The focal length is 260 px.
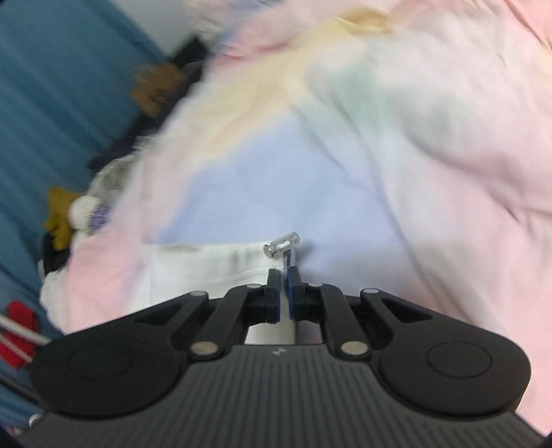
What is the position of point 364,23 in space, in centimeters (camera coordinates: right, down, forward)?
(13.2, -30.4, 30.3)

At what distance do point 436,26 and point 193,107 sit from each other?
1.585 ft

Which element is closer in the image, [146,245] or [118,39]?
[146,245]

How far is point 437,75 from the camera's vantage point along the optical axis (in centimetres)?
18.1

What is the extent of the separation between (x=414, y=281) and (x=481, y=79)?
0.19 metres

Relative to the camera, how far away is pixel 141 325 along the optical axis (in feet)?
0.20

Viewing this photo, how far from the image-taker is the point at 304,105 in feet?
0.92

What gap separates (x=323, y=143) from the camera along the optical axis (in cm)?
24.7

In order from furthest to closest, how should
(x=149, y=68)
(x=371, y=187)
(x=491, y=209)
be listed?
(x=149, y=68) > (x=371, y=187) > (x=491, y=209)

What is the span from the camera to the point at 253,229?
23.9 centimetres

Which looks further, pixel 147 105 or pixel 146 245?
pixel 147 105

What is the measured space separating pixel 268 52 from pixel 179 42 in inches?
44.89

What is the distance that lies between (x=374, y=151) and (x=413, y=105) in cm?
5.4

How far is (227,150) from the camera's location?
0.32 meters

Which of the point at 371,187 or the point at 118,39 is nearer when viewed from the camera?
the point at 371,187

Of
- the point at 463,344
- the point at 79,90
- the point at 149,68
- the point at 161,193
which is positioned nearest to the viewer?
the point at 463,344

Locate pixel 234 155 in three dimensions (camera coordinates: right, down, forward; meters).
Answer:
(-0.057, -0.076, 0.311)

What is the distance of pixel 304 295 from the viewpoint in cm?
9.8

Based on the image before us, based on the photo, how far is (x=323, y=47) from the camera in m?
0.30

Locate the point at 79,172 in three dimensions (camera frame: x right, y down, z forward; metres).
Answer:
(-1.078, -0.239, 1.062)

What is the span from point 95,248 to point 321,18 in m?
0.60

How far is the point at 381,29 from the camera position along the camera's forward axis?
28.1cm

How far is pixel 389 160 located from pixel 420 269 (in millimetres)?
91
